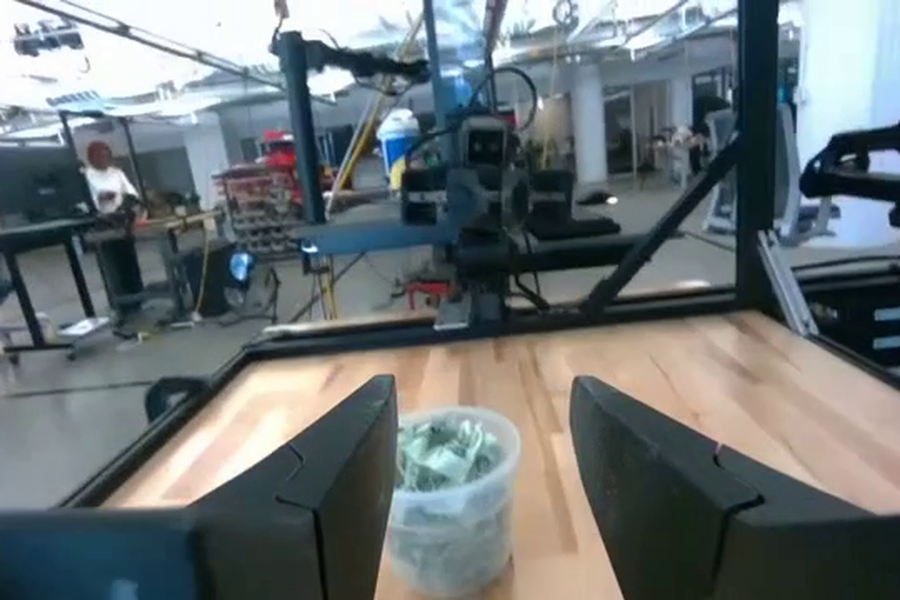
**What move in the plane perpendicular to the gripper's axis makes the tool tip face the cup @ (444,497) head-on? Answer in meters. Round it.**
left 0.01, then down 0.13

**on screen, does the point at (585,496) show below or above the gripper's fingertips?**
Below.

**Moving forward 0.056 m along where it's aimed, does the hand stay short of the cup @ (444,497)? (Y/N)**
Y.

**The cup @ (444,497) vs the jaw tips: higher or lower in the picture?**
Lower.

